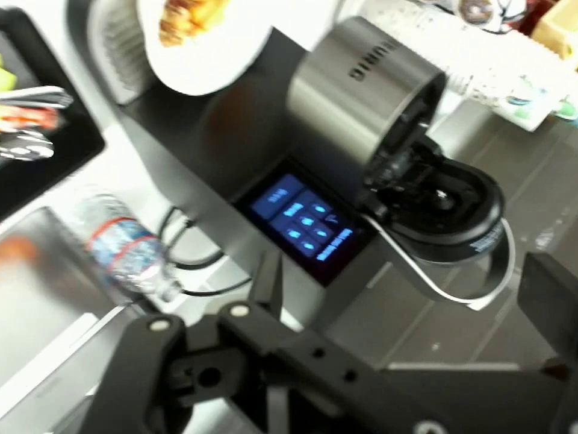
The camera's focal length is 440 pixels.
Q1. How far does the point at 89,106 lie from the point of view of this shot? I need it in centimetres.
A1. About 45.1 centimetres

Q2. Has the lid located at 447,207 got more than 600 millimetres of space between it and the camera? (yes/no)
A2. No

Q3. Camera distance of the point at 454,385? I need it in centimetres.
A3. About 8.8 centimetres

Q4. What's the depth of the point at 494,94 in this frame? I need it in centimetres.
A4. About 65.2 centimetres

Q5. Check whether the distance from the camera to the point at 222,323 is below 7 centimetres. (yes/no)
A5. No

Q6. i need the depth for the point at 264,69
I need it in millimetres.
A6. About 486 millimetres

